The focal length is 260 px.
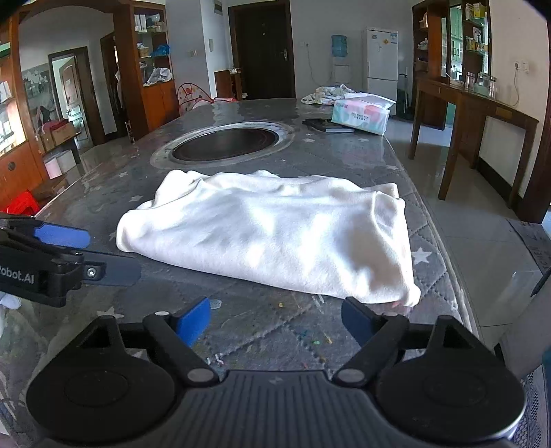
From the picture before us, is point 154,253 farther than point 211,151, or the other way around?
point 211,151

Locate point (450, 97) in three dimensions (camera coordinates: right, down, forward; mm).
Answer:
(1125, -906, 1161)

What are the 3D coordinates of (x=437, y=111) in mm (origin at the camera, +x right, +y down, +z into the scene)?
(2371, -1855, 2858)

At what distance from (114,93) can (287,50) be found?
3.043 meters

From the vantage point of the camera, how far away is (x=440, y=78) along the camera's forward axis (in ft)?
8.681

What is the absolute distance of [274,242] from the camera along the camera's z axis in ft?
0.655

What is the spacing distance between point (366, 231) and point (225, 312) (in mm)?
132

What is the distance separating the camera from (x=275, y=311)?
0.182 meters

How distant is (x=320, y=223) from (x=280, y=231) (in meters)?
0.038

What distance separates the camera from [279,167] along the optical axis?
376mm

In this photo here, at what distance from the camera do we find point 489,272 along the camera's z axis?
99.2 cm

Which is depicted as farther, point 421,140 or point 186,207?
point 421,140

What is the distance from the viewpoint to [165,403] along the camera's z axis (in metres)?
0.043

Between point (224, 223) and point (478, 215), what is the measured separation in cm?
185.6

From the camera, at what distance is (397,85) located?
316.5cm

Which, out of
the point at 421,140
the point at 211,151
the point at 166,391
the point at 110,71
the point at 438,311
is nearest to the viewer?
the point at 166,391

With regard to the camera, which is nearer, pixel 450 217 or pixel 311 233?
pixel 311 233

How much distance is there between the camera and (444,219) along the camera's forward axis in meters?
1.361

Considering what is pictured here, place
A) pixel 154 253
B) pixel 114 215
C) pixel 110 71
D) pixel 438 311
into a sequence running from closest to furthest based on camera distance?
1. pixel 438 311
2. pixel 154 253
3. pixel 114 215
4. pixel 110 71

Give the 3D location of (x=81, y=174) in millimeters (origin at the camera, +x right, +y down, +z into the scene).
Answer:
(-2640, -873, 2657)

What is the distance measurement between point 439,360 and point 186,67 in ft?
13.605

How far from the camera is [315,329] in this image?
0.550ft

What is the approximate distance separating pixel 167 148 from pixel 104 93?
4.561 meters
